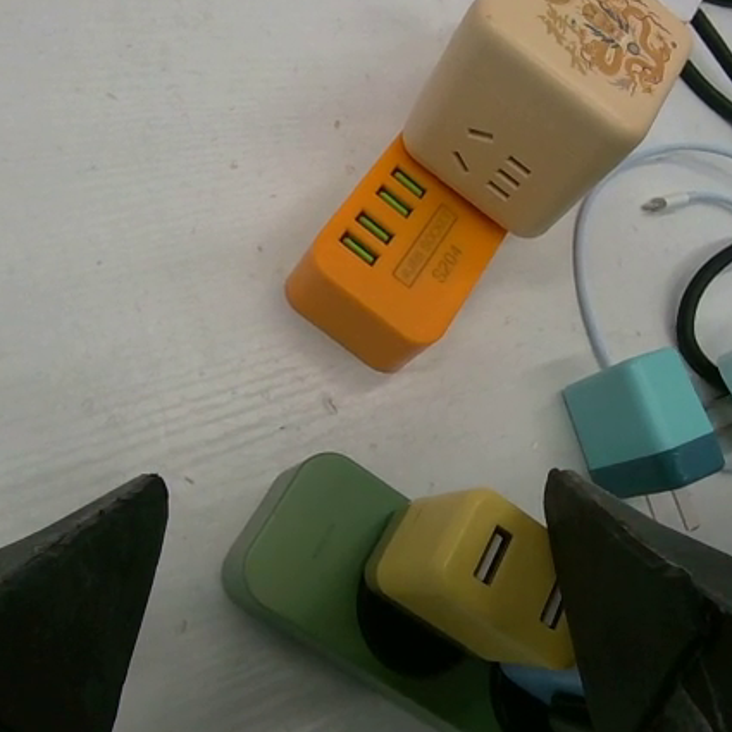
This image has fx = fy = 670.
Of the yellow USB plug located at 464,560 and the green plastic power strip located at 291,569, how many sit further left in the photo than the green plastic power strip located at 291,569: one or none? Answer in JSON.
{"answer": "none"}
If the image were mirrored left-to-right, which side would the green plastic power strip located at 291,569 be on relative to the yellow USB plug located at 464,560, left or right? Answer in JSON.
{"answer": "right"}
